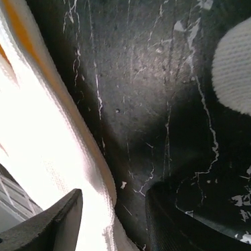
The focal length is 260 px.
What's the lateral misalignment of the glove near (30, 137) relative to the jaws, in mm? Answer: left: 56 mm
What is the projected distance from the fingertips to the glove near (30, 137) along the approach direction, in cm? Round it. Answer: 4 cm
